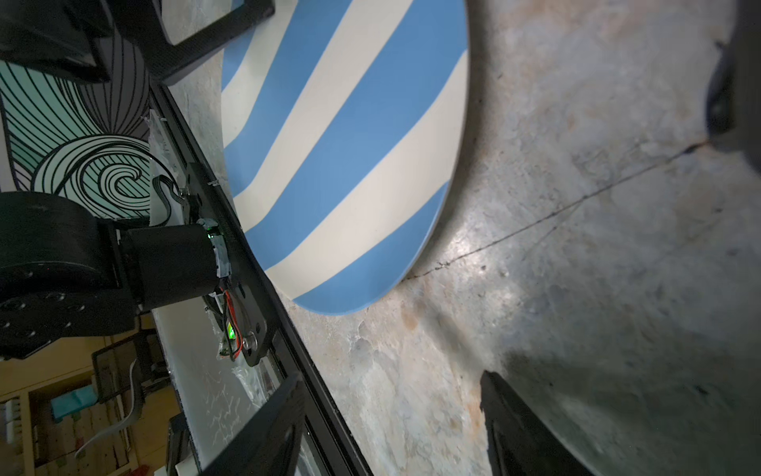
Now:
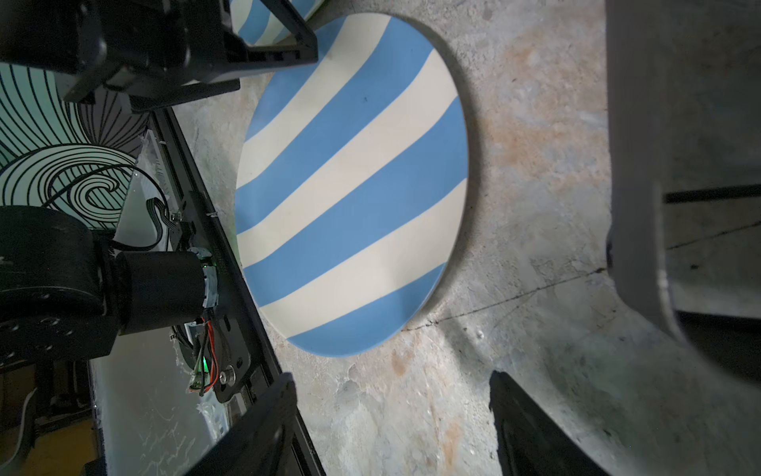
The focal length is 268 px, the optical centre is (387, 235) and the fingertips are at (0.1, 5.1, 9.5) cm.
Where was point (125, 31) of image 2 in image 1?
out of view
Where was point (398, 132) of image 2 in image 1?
[373, 22]
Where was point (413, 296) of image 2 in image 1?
[413, 235]
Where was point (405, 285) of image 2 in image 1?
[403, 224]
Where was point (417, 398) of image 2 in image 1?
[433, 354]
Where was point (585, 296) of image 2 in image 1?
[665, 195]
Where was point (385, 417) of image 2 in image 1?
[401, 376]
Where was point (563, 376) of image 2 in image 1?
[628, 316]
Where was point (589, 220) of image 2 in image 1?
[673, 70]
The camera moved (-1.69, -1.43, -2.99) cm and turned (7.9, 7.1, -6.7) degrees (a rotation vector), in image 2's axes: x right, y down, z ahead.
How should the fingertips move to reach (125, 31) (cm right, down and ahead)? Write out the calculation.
Same point in image 1: out of view, so can't triangulate
Depth ~ 10.1 cm
Right of the camera ~ -9.9 cm
Down from the camera ~ -7.2 cm
Offset = (right, down, depth) - fingertips = (-9.9, -7.2, 10.1) - (0.1, 5.1, 9.5) = (-10.0, -12.3, 0.6) cm
Between the fingers? no
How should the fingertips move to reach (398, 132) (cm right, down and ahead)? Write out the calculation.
Same point in image 1: (373, 22)
Lens distortion: small
With the camera's turn undone = (373, 22) rotated by (-7.9, -7.1, 6.7) degrees = (363, 73)
Parallax in y = 73 - 132 = -59 px
Pixels from centre = 73 - 235 = -162 px
Depth = (focal length * move down - pixels from centre * move ahead) / parallax = (268 * (-1.43) - (-162) * (-2.99)) / (-59) = (-383.24 - 484.38) / (-59) = -867.62 / (-59) = 14.7 cm
Right of the camera ~ 0.6 cm
Down from the camera ~ -5.3 cm
Offset = (right, down, depth) - fingertips = (0.6, -5.3, 14.7) - (0.1, 5.1, 9.5) = (0.5, -10.4, 5.2) cm
Between the fingers? no
